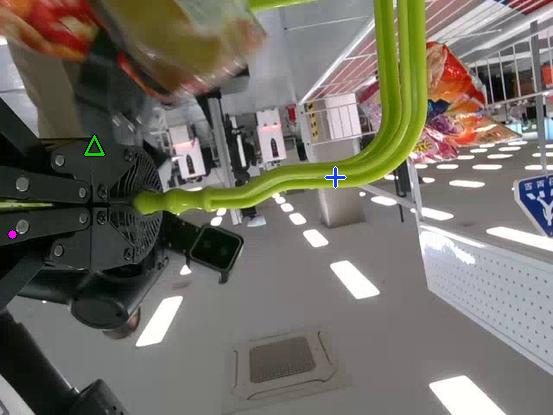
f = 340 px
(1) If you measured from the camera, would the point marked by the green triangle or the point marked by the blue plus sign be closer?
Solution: The point marked by the green triangle
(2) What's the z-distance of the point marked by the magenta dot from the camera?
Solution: 3.9 in
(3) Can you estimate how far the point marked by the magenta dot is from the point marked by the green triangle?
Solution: 1.8 in
